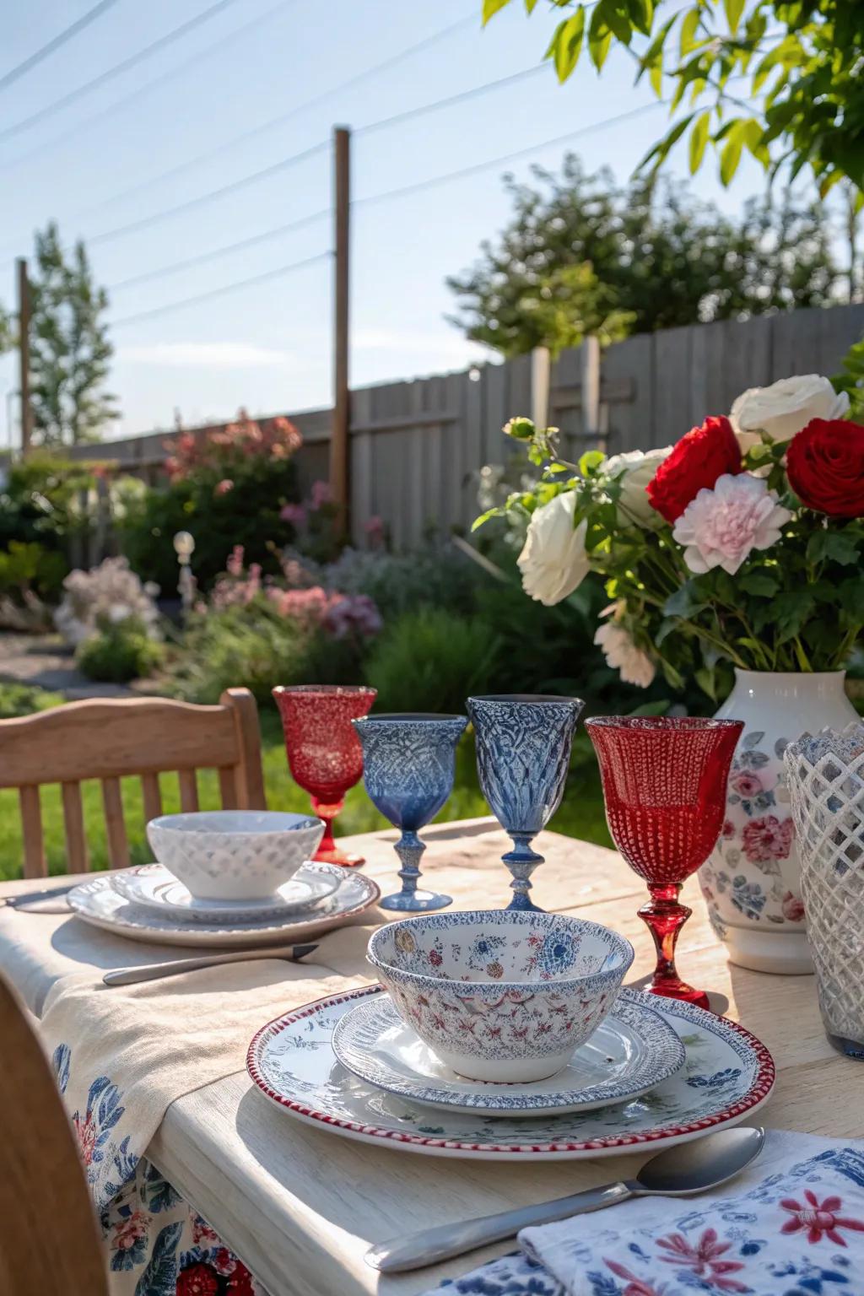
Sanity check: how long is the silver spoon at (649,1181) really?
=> 0.204 meters
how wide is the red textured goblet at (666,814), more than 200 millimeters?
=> No
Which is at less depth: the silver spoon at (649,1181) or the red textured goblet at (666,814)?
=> The silver spoon
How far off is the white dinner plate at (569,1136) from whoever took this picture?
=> 0.964 meters
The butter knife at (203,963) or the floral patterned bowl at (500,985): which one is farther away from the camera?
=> The butter knife
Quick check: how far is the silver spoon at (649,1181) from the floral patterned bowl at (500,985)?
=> 0.123 meters
